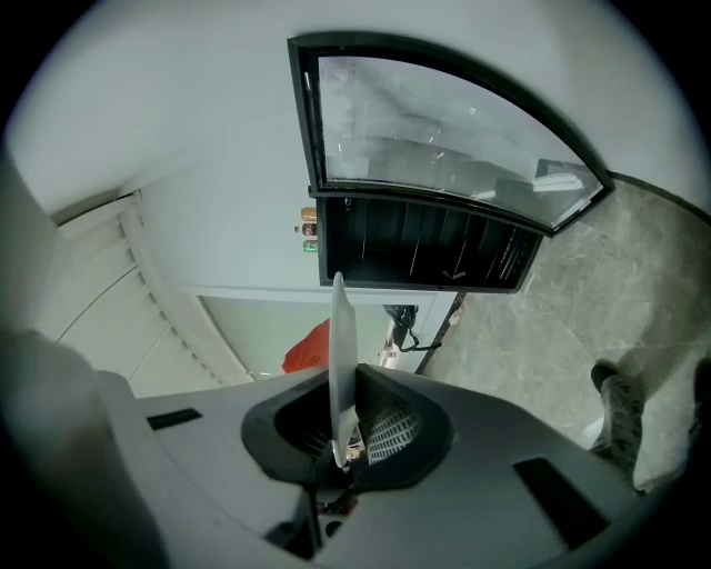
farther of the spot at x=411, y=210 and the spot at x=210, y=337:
spot at x=210, y=337
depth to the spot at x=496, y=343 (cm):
87.4
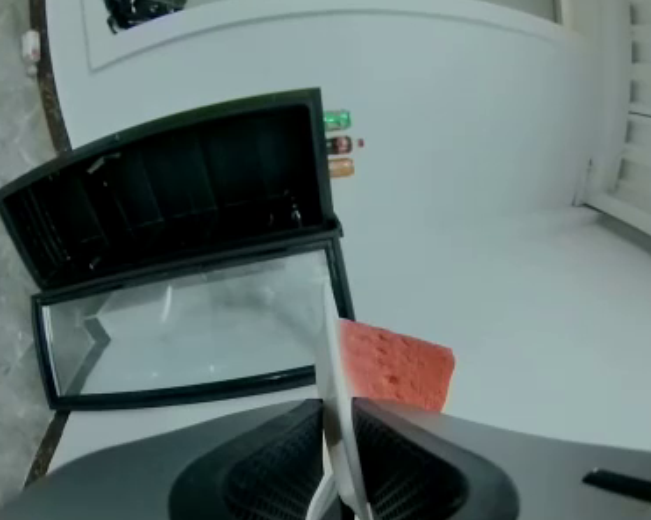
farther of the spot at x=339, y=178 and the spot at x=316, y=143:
spot at x=339, y=178
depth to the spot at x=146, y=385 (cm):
76.9
